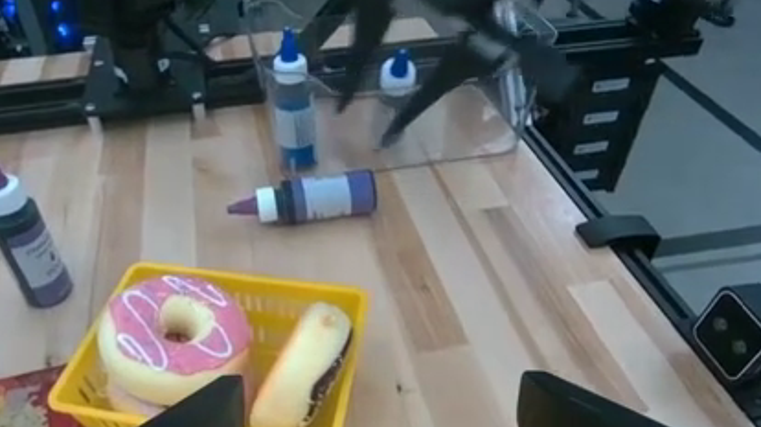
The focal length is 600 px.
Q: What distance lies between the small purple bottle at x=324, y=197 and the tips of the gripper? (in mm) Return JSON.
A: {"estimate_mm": 382}
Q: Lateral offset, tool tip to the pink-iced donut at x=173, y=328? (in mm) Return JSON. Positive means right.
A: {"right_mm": -103}
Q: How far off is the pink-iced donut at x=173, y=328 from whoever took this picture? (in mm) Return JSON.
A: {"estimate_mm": 340}
